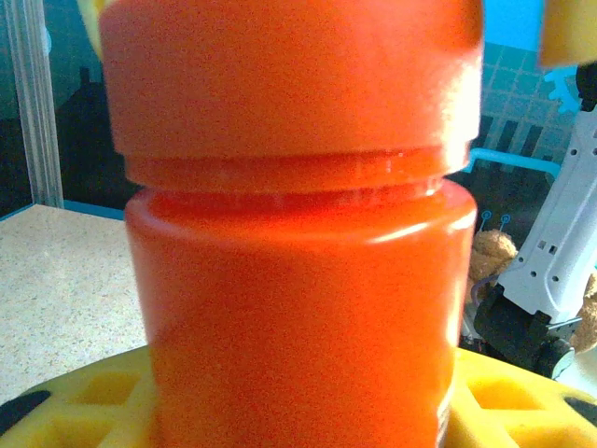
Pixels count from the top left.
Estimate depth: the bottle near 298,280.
Somewhere near 4.4 cm.
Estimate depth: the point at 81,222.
Somewhere near 65.1 cm.
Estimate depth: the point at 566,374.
Somewhere near 50.5 cm.
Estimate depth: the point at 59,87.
Somewhere near 64.4 cm.
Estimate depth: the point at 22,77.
Somewhere near 61.5 cm.
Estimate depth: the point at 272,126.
Somewhere near 4.2 cm.
